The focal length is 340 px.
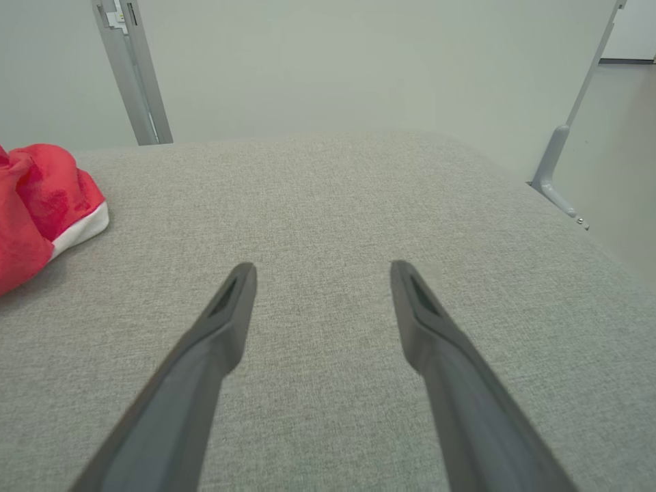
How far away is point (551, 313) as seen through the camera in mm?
228

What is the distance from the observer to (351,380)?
0.180 metres

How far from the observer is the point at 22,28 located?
47.8cm

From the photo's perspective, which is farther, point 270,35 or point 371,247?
point 270,35

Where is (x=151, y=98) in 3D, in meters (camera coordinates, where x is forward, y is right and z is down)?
(0.591, -0.323, -0.270)

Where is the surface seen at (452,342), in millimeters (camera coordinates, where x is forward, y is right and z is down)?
(81, 29, 23)

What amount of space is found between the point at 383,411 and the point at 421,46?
2.268 feet

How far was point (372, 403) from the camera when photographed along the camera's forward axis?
17.2 centimetres

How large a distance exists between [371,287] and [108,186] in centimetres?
26.3

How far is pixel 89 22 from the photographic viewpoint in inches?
19.70

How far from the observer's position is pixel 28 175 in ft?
0.700

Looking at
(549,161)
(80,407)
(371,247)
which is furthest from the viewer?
(549,161)

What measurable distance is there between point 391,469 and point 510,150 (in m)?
0.908

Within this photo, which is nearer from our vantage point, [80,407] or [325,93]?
[80,407]

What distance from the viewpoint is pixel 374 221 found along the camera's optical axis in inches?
11.23

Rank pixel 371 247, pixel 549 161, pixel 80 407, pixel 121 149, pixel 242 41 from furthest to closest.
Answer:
pixel 549 161
pixel 242 41
pixel 121 149
pixel 371 247
pixel 80 407

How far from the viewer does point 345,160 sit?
0.372m

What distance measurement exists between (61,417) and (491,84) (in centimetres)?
87.6

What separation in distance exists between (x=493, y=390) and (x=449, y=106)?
2.598 feet

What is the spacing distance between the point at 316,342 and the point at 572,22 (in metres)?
0.891

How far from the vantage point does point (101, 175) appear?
1.050 feet

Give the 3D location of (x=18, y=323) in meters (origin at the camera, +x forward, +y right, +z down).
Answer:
(0.186, -0.185, 0.046)
